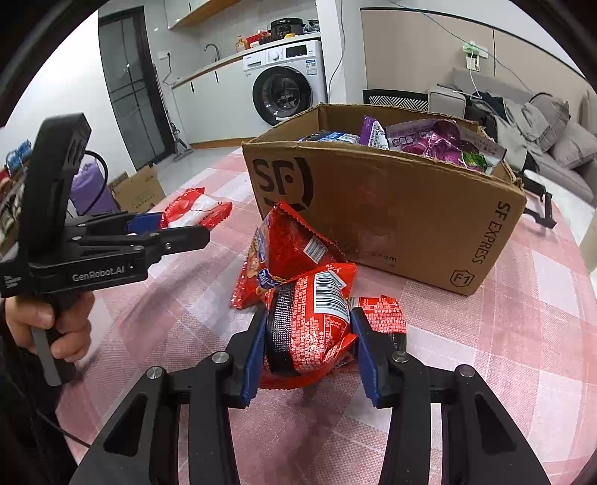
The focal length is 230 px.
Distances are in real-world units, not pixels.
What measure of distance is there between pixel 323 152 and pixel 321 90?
5.211 feet

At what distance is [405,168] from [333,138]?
0.357 feet

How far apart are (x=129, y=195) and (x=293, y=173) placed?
5.204 feet

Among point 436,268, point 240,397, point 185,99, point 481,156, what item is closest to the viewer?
point 240,397

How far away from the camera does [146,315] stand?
18.7 centimetres

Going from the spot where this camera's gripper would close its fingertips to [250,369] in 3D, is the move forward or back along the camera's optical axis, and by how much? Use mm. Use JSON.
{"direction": "back", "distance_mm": 59}

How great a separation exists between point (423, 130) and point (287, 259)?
0.138 metres

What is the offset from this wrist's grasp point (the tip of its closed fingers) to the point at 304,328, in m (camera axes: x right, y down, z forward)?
(-0.003, -0.007, -0.034)

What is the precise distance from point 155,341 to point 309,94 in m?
1.686

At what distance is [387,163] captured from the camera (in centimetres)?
12.2

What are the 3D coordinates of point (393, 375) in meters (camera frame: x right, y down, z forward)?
(0.028, 0.039, 0.066)

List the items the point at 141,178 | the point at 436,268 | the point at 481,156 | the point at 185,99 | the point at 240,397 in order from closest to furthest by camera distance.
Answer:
the point at 240,397
the point at 481,156
the point at 436,268
the point at 141,178
the point at 185,99

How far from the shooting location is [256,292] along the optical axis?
0.164 m

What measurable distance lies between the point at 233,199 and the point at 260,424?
286 millimetres

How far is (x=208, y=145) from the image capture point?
222.9 cm

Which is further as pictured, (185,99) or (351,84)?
(185,99)

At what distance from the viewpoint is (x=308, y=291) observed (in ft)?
0.365

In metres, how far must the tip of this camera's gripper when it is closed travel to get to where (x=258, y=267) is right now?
0.056

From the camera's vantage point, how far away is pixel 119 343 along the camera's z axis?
0.164 m

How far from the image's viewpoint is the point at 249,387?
64 mm

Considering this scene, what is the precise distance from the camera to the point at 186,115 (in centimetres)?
202.1

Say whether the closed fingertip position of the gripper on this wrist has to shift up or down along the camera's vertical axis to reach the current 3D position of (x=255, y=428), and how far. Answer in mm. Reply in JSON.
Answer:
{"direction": "down", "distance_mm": 74}

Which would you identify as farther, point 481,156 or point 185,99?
point 185,99

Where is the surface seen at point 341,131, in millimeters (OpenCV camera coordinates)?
(45, -170, 270)

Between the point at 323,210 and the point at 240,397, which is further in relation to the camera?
the point at 323,210

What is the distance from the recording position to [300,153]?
0.146 metres

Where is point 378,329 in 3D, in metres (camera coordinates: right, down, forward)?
(0.041, 0.041, 0.124)
